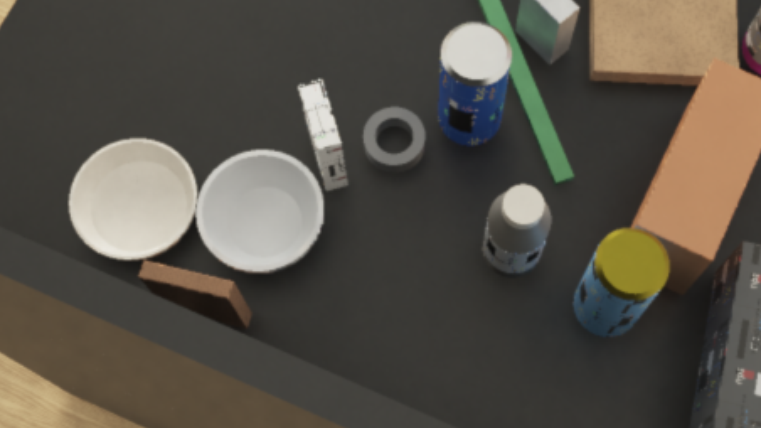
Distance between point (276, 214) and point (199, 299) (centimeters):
12.2 cm
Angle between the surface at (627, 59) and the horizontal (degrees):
0 deg
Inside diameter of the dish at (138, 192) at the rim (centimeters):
9.7 cm
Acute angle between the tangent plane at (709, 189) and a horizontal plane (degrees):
0 deg
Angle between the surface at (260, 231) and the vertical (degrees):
90 deg
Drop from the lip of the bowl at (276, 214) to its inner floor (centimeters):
3.3 cm
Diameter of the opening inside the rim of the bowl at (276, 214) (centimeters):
9.2 cm
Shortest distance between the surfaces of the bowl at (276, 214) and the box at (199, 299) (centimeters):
2.5 cm
